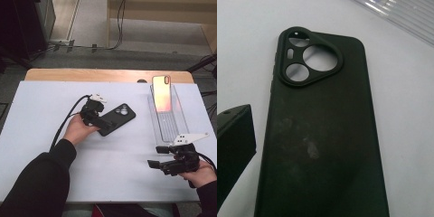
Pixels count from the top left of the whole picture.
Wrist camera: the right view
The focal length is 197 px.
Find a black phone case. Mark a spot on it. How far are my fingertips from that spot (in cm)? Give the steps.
Where the fingertips would meet: pixel (347, 111), depth ≈ 11.2 cm
Black phone case: pixel (319, 136), depth ≈ 13.1 cm
Ahead = object depth - fingertip depth = 13.1 - 11.2 = 1.9 cm
Right of the fingertips ≈ -1.7 cm
Down from the fingertips ≈ 1.6 cm
Distance = √(ahead² + right² + down²) = √(1.9² + (-1.7)² + 1.6²) = 3.0 cm
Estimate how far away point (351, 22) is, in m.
0.209
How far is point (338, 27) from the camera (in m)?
0.201
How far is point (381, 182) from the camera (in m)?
0.125
